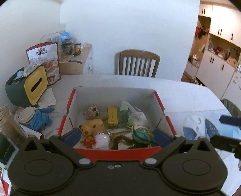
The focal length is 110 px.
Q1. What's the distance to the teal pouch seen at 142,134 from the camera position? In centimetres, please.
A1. 25.4

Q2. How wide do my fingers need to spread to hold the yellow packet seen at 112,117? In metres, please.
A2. 0.031

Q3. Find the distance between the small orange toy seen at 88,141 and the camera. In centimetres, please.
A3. 30.6

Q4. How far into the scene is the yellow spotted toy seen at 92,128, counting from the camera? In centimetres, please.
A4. 31.3

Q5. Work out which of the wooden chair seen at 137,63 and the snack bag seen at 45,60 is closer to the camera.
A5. snack bag

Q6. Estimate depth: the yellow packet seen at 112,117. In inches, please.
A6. 14.4

